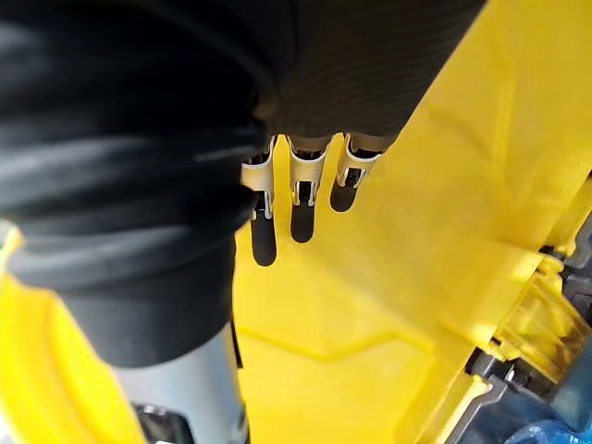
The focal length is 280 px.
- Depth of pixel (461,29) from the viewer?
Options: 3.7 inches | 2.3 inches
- 2.3 inches
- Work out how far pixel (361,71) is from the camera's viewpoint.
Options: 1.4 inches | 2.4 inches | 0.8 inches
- 2.4 inches
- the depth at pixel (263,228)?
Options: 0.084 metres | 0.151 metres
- 0.151 metres
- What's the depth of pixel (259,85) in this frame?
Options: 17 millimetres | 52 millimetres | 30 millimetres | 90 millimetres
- 52 millimetres
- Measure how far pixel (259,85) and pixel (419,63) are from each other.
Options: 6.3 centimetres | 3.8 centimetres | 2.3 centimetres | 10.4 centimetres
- 3.8 centimetres
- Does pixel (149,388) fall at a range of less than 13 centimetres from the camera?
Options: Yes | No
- Yes
